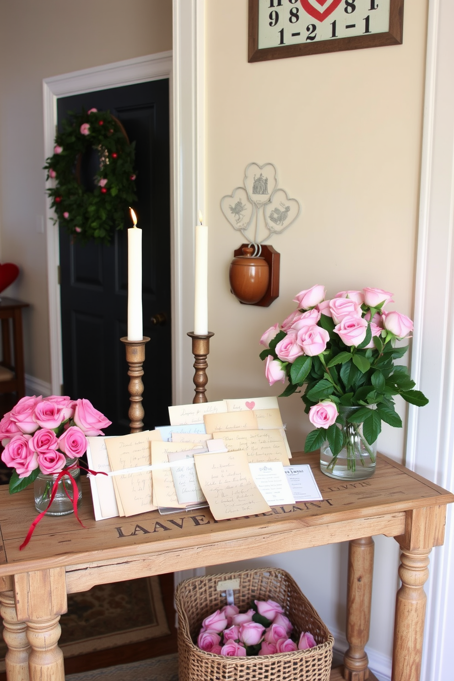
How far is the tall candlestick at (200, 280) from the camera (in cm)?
143.6
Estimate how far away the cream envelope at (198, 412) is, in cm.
140.4
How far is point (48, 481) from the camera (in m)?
1.272
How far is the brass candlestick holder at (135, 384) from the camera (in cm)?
137.9
